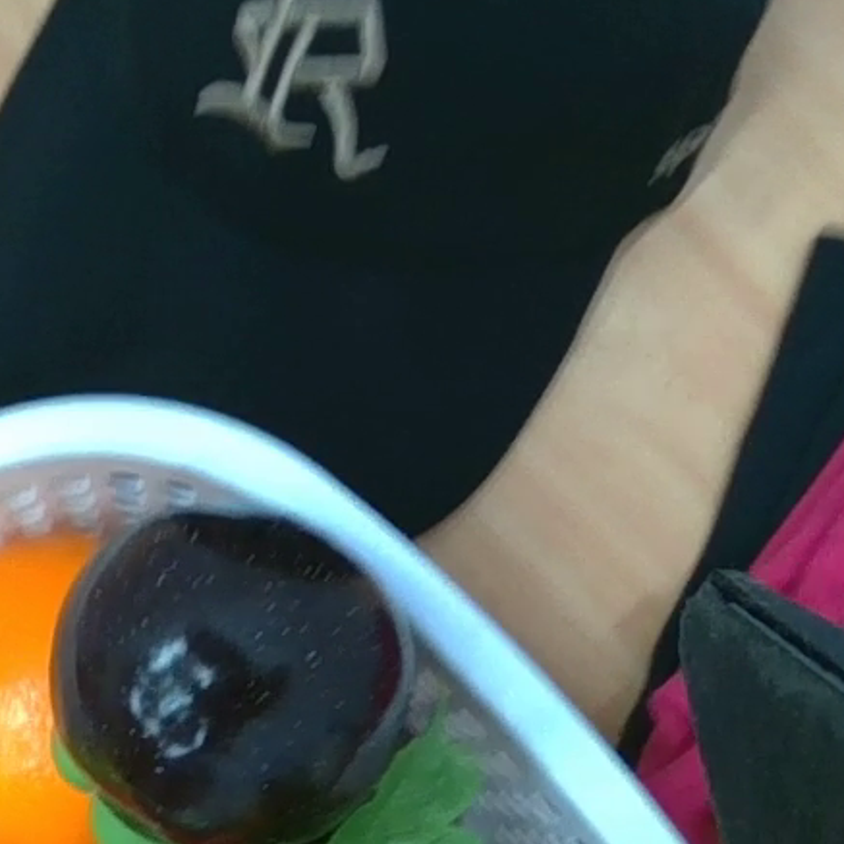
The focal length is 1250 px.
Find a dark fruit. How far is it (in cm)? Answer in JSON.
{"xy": [223, 667], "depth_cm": 20.4}
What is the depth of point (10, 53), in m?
0.352
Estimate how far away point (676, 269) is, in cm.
34.8
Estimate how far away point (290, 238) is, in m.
0.304
